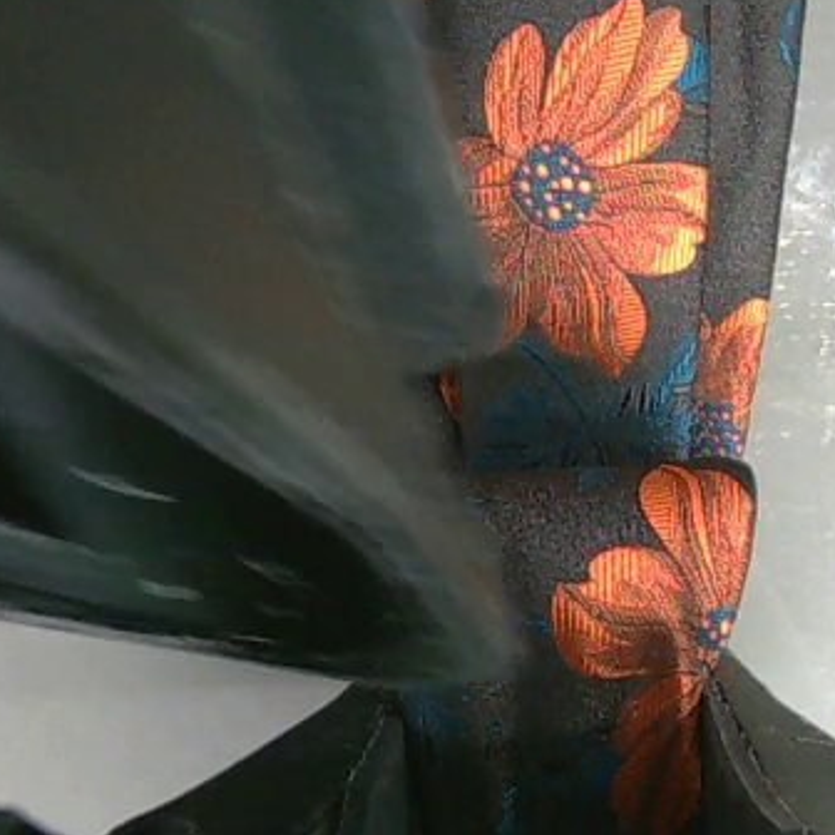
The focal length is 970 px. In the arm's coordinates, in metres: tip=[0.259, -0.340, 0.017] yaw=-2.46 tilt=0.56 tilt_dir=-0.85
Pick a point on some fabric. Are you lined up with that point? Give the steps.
Fabric: at (622, 60)
Where the gripper would land: (560, 648)
Offset right in the image ≈ 0.007 m
Offset up in the image ≈ 0.079 m
Image right, in the arm's axes = (cos(yaw), sin(yaw)) = (cos(-2.46), sin(-2.46)) = (-0.777, -0.630)
Image up, in the arm's axes = (-sin(yaw), cos(yaw)) = (0.630, -0.777)
Move = offset right × image right + offset up × image up = 0.007 × (-0.777, -0.630) + 0.079 × (0.630, -0.777) = (0.044, -0.066) m
New position = tip + move = (0.259, -0.340) + (0.044, -0.066) = (0.303, -0.406) m
Distance to move = √(0.044² + (-0.066)²) = 0.079 m
Lined up (within 0.02 m)? 0.079 ≥ 0.02, so no
